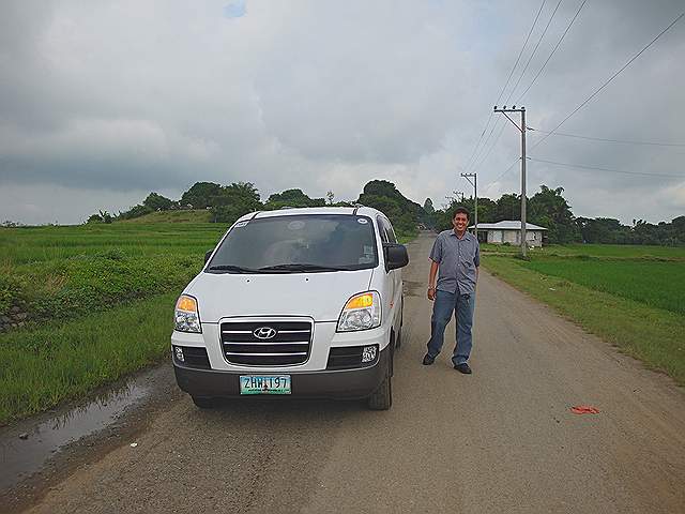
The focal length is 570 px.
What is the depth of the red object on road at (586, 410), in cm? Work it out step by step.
Opposite edges: (570, 409), (598, 410)
Physical size ≈ 26.3 cm
Size in the image = √((598 − 570)² + (410 − 409)²) = 28 px
Distance from the camera = focal length × physical size / size in the image = 570 × 26.3 / 28 = 535.4 cm
